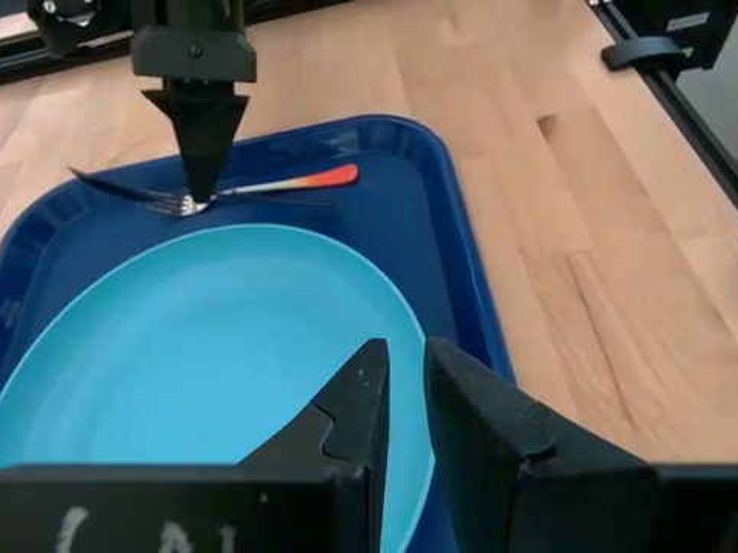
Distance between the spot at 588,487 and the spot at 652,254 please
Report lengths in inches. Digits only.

11.9

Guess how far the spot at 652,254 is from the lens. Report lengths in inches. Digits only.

12.0

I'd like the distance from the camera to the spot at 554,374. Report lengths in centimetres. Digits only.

27.1

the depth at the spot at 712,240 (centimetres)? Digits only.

30.3

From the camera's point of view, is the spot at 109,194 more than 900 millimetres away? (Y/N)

N

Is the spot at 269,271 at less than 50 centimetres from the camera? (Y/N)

Y

